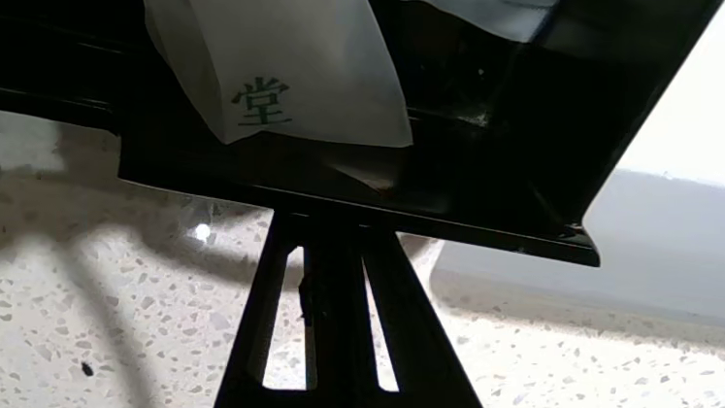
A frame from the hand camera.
closer to camera (the spot at pixel [646, 233] vs the spot at pixel [385, 119]) = the spot at pixel [385, 119]
more distant of the spot at pixel [485, 120] / the spot at pixel [512, 286] = the spot at pixel [512, 286]
the spot at pixel [628, 389] distance from viewpoint = 0.237 m
the spot at pixel [95, 343] z distance from camera = 0.188 m
